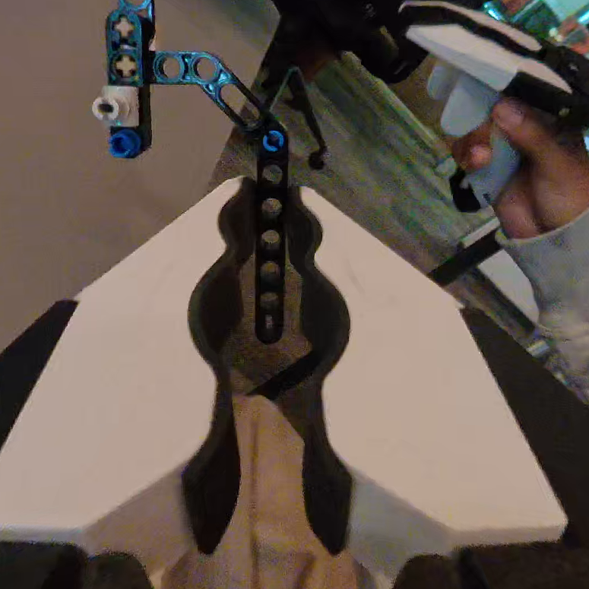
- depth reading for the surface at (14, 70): 22 cm
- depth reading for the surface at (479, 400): 8 cm
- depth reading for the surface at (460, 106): 36 cm
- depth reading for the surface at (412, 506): 7 cm
